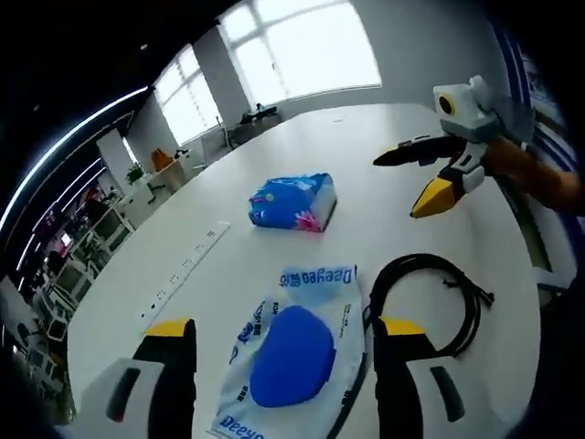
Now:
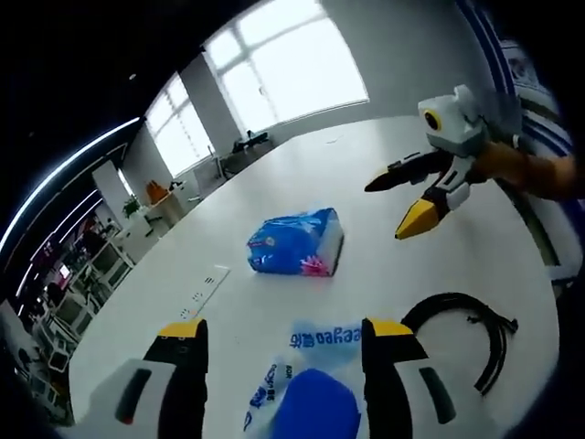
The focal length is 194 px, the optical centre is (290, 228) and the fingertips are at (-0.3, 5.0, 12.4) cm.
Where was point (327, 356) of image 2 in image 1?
[310, 294]
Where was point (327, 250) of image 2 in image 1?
[320, 208]
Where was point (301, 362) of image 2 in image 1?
[286, 299]
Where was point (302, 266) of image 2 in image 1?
[296, 220]
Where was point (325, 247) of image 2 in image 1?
[319, 205]
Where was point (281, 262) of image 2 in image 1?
[277, 217]
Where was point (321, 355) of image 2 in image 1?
[305, 293]
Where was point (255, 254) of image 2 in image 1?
[255, 209]
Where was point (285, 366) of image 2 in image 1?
[273, 303]
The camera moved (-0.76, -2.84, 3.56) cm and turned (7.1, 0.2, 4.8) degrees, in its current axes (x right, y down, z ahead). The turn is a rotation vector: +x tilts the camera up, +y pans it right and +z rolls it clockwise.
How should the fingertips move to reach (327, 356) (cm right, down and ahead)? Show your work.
Same point in image 1: (310, 294)
Lens distortion: too large to triangulate
Estimated depth ~ 15.2 cm
Right of the camera ~ 3.6 cm
Down from the camera ~ 12.0 cm
Offset = (right, down, depth) - fingertips = (3.6, 12.0, 15.2) - (-0.3, 5.0, 12.4) = (3.9, 7.0, 2.8) cm
If I closed now, would that point be between the fingertips? no
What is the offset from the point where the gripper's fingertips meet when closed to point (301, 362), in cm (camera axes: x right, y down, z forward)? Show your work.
Same point in image 1: (286, 299)
Lens distortion: too large to triangulate
Estimated depth ~ 16.0 cm
Right of the camera ~ 1.1 cm
Down from the camera ~ 13.3 cm
Offset = (right, down, depth) - fingertips = (1.1, 13.3, 16.0) - (-0.3, 5.0, 12.4) = (1.4, 8.3, 3.6) cm
If I closed now, would that point be between the fingertips? no
